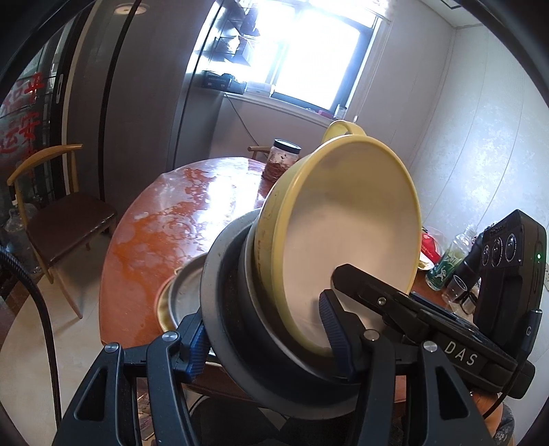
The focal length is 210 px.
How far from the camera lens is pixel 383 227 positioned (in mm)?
135

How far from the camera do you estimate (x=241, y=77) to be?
1197mm

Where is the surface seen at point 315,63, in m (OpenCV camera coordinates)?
(0.310, -1.292, 1.117)

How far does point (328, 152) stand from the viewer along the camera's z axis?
91 mm

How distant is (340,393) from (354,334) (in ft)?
0.147

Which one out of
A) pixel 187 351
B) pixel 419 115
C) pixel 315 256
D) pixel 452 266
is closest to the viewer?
pixel 187 351

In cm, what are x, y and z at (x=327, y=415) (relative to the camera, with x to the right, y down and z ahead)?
(2.8, 9.1, 7.9)

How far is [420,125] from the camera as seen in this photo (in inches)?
46.77

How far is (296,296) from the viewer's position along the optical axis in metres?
0.120

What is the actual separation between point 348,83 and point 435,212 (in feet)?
3.611

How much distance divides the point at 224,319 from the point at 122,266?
246 millimetres

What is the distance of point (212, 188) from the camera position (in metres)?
0.522

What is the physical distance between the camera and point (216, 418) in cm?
31.1

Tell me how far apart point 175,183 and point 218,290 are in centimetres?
47.5

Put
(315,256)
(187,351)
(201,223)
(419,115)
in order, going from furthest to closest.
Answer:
(419,115), (201,223), (315,256), (187,351)

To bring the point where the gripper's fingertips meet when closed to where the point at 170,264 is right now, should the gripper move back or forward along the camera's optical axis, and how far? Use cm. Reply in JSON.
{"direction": "forward", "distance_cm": 15.6}

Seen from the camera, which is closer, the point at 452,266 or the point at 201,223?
the point at 201,223

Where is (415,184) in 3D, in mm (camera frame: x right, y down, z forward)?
(1094, -428, 1312)

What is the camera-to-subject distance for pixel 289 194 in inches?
3.26

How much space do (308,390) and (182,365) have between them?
64 millimetres

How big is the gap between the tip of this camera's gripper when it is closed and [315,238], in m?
0.046

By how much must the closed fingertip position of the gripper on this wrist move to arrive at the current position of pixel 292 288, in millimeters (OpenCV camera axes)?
(12, -7, -10)

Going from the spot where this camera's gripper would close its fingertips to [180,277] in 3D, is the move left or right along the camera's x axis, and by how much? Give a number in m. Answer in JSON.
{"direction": "left", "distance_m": 0.108}

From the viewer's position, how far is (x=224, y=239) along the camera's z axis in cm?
11.7

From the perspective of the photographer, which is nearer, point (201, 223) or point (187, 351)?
point (187, 351)

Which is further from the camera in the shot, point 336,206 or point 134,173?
point 134,173

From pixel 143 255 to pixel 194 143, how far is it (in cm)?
103.1
